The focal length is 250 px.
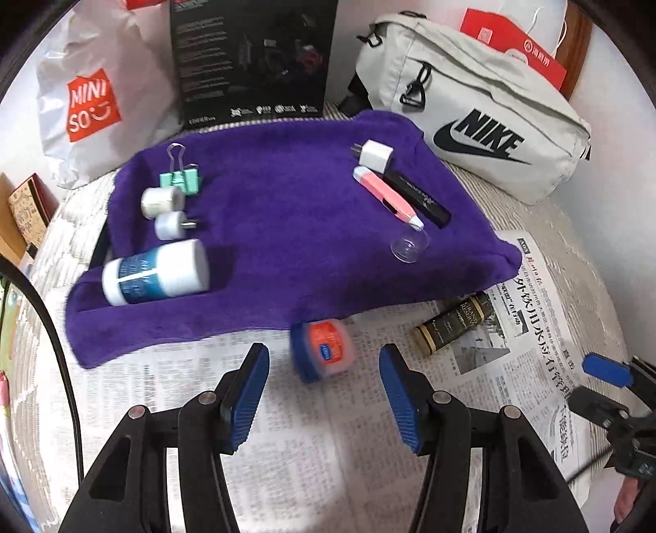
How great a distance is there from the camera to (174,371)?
0.455ft

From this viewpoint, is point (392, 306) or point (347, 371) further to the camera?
point (392, 306)

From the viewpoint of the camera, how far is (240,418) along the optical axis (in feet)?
0.241

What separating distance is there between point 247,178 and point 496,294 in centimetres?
26.2

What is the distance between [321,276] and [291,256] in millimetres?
28

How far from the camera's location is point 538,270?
20.5cm

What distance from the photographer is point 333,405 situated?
0.461ft

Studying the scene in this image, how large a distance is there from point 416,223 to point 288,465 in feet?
0.673

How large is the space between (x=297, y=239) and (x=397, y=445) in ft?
0.536

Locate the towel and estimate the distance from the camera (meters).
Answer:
[287, 213], 0.206 meters

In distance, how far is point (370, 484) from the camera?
0.374 ft

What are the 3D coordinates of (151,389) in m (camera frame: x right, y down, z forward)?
(-0.117, 0.071, 0.130)

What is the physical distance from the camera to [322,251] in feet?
0.622

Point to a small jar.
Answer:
[324,348]

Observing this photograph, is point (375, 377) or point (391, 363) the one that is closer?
point (391, 363)

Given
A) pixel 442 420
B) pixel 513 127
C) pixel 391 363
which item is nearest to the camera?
pixel 442 420

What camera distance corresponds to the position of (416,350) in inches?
6.38

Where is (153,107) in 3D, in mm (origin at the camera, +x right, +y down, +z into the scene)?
(-226, -235, 212)

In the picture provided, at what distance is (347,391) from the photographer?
0.146m
